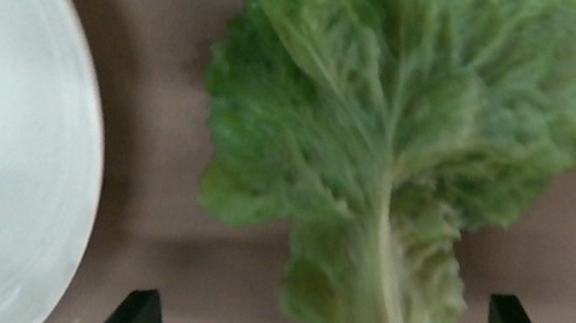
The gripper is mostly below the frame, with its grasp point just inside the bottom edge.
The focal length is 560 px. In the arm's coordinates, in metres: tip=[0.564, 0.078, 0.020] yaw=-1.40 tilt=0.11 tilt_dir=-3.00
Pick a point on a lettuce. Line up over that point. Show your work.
Lettuce: at (415, 63)
Spot straight below the gripper: (330, 304)
Offset right in the image ≈ 0.026 m
Offset up in the image ≈ 0.071 m
Image right, in the arm's axes = (cos(yaw), sin(yaw)) = (cos(-1.40), sin(-1.40)) = (0.170, -0.985)
Image up, in the arm's axes = (-sin(yaw), cos(yaw)) = (0.985, 0.170)
Move = offset right * image right + offset up * image up = 0.026 * (0.170, -0.985) + 0.071 * (0.985, 0.170) = (0.074, -0.014) m
Goal = tip + move = (0.564, 0.078) + (0.074, -0.014) = (0.638, 0.064) m
Length of the move = sqrt(0.074^2 + (-0.014)^2) = 0.075 m
Lined up to begin with (within 0.02 m)? 0.075 >= 0.02, so no
